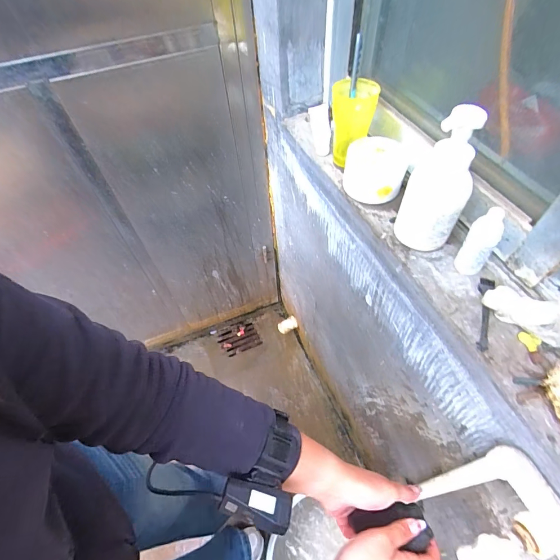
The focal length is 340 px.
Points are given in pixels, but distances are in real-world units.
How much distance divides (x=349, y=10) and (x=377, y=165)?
11.62 inches

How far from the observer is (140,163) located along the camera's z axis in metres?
0.812

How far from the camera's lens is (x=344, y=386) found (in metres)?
1.091

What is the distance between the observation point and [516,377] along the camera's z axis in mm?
403

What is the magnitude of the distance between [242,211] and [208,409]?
2.683 ft

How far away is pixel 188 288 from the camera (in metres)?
1.217

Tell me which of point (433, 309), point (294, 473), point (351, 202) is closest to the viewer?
point (294, 473)

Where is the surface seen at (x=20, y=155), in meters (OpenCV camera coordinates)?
(-0.566, -0.270, 0.729)

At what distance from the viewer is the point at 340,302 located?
33.50 inches

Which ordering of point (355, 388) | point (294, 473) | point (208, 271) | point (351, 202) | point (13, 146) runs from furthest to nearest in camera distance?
point (208, 271)
point (355, 388)
point (13, 146)
point (351, 202)
point (294, 473)

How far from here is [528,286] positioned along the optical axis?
446mm

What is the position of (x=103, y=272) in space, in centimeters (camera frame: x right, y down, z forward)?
(-55.9, -2.2, 106.2)

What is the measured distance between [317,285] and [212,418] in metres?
0.701

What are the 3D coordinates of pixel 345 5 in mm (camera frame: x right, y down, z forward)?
(118, -492, 602)

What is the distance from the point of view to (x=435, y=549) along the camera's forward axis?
39.9 cm

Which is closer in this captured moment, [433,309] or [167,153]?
[433,309]

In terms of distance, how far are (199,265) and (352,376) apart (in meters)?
0.625

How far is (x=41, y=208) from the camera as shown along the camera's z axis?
85.8 cm

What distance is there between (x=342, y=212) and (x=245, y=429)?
424 mm

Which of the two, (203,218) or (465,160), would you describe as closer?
(465,160)

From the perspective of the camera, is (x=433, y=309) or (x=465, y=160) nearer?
(x=465, y=160)

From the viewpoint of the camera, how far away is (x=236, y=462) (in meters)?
0.351

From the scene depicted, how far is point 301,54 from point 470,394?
0.662m
